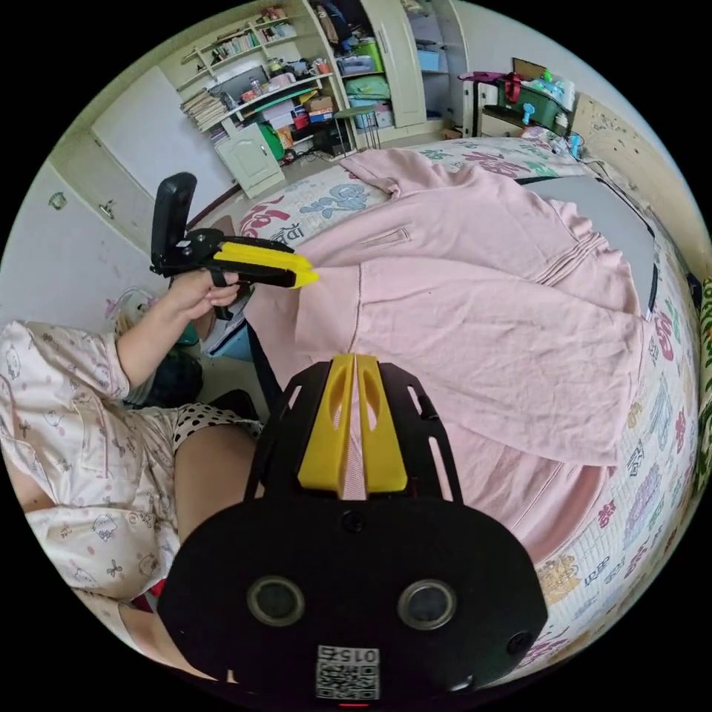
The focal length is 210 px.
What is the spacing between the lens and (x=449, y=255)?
316mm

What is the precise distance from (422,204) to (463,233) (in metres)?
0.120

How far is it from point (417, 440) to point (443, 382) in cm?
20.8

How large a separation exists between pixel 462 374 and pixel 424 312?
0.338 ft

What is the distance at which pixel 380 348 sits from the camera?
11.18 inches

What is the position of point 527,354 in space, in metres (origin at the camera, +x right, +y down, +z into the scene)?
(0.250, -0.011, 0.243)

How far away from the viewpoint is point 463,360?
261 millimetres

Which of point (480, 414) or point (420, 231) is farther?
point (420, 231)

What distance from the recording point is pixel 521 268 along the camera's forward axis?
281 millimetres

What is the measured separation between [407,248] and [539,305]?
0.823 feet

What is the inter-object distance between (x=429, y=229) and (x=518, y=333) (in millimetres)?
251

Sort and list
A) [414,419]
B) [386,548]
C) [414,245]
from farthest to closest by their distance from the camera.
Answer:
1. [414,245]
2. [414,419]
3. [386,548]

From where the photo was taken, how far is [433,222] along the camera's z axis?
345mm

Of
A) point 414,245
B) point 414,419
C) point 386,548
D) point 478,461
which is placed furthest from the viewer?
point 414,245

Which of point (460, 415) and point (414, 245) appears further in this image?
point (414, 245)

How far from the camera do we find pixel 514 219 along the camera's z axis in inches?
12.38

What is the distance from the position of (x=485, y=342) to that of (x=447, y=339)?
5.7 cm

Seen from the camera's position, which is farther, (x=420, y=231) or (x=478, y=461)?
(x=420, y=231)

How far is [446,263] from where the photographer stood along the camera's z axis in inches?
11.65

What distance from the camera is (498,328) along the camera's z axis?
0.263 m

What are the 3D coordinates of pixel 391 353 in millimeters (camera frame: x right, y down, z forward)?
(49, -12, 281)

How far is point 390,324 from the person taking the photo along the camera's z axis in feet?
0.945

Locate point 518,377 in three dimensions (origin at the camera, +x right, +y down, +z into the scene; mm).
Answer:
(225, 22, 238)
